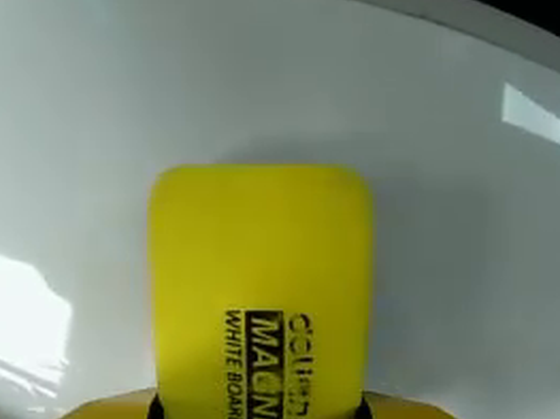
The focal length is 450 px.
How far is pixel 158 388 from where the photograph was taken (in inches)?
3.48

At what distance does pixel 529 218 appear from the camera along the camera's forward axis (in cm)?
13.7

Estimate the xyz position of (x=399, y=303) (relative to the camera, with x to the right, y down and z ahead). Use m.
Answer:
(0.037, 0.029, 0.132)

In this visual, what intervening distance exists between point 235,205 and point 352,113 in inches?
2.45

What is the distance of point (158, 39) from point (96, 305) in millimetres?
85

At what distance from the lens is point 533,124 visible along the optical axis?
5.47 inches

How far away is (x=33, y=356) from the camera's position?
0.406 ft

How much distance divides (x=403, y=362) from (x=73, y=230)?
110 millimetres

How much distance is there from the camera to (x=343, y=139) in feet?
0.438

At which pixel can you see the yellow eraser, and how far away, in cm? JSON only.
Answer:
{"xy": [267, 324], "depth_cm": 8.9}

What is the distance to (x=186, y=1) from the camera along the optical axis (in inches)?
5.20

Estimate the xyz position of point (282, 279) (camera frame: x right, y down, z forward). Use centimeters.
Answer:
(0.0, 1.4, 8.9)

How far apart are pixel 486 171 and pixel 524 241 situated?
1.10 inches

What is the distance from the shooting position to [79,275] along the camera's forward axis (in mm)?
126

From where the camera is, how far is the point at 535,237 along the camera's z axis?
0.450 feet

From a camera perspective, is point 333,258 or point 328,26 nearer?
point 333,258

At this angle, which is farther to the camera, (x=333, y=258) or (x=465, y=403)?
(x=465, y=403)
